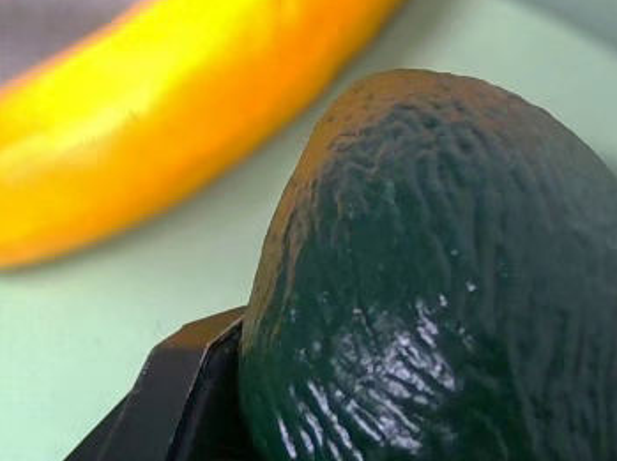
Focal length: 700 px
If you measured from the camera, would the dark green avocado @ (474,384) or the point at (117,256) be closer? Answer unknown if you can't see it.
the dark green avocado @ (474,384)
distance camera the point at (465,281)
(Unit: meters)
around 0.062 m
